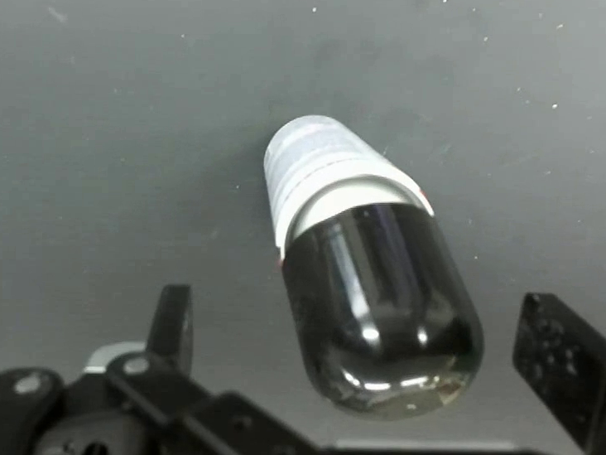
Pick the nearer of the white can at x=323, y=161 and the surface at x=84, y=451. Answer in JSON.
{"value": "surface at x=84, y=451"}
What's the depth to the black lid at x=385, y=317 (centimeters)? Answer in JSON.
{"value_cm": 16.5}
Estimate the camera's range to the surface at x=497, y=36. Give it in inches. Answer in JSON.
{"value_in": 12.9}
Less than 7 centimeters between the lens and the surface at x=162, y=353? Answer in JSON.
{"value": false}
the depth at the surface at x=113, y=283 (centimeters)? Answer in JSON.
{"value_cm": 34.9}
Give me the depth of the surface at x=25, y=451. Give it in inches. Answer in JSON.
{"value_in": 3.4}
